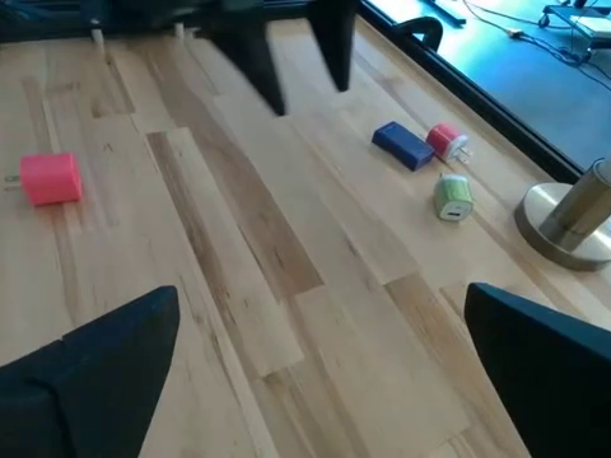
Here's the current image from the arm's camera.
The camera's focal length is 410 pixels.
From the camera's perspective, if the gripper moves sideways to knock the blue block at [413, 152] aside, is the gripper side closest to the blue block at [413, 152] its left or right?
Answer: right
Suppose a tracker confused the two and placed the blue block at [413, 152] at the red plug-shaped block at [50, 176]'s location. In the image, is its error toward the left or right?
Answer: left
